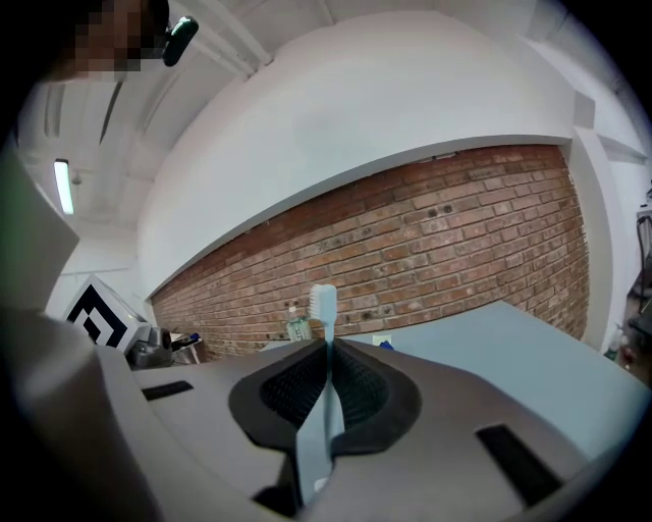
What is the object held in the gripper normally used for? It is used for cleaning teeth.
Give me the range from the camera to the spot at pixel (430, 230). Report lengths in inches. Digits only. 22.5
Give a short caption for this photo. Gripper holding a toothbrush near a brick wall
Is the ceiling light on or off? On
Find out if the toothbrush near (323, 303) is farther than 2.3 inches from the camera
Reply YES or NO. YES
